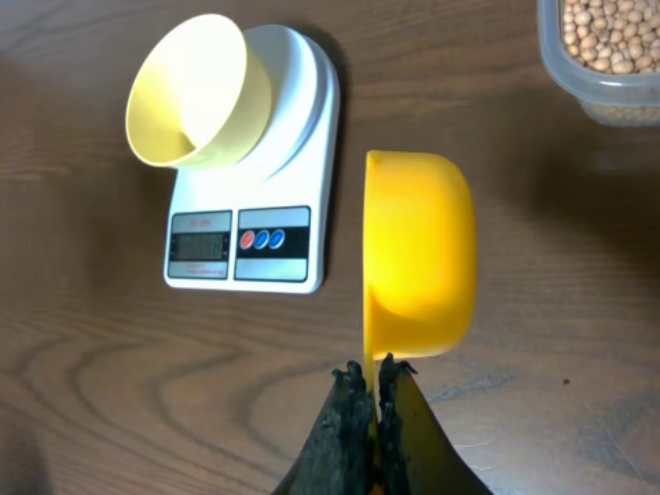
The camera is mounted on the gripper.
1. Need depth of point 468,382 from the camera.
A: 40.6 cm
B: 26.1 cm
B
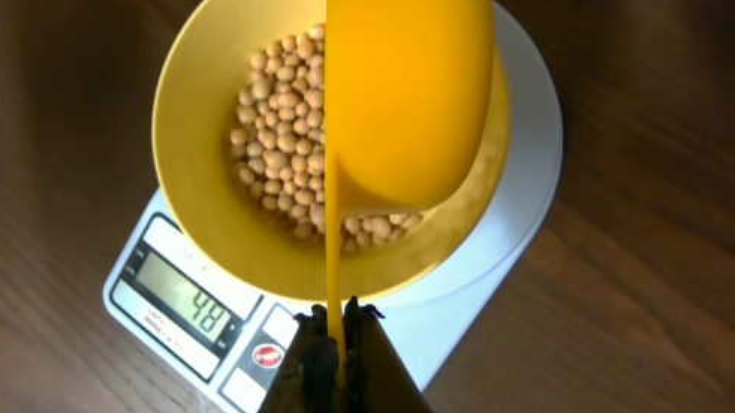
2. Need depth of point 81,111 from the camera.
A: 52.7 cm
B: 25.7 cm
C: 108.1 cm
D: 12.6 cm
B
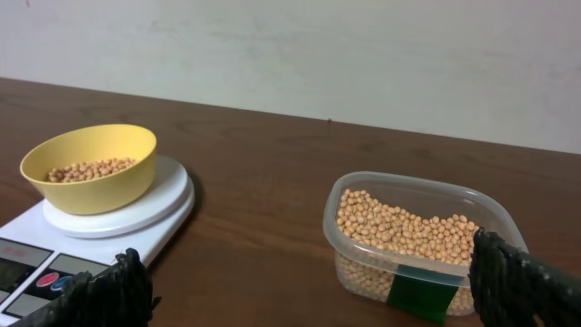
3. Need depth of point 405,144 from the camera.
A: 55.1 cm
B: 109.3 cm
A
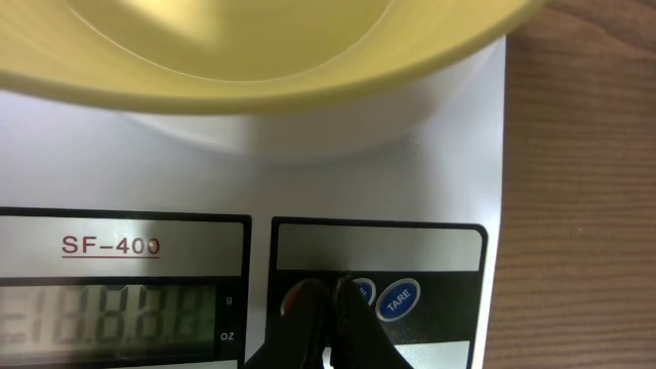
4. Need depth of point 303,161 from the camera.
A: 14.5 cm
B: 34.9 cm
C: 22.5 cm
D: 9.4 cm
D
